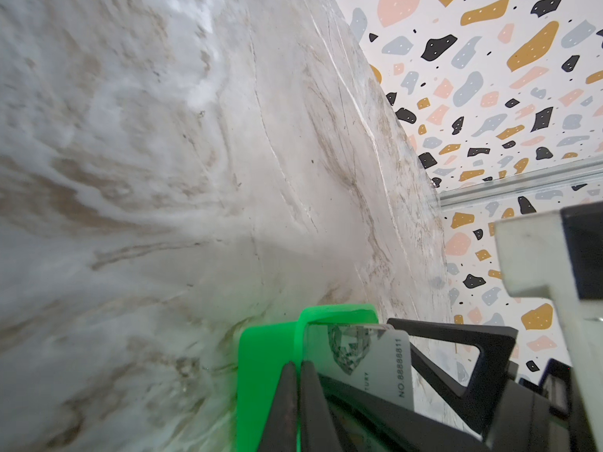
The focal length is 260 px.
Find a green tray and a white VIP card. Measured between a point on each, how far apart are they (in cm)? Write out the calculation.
Green tray: pixel (269, 344), depth ≈ 10.9 cm
White VIP card: pixel (344, 356), depth ≈ 11.0 cm
Gap across the image ≈ 3.2 cm
Depth gap = 11.0 - 10.9 = 0.1 cm
Distance = √(gap across the image² + depth gap²) = √(3.2² + 0.1²) = 3.2 cm
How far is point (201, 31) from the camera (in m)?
0.14
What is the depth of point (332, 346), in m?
0.11
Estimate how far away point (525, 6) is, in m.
0.32
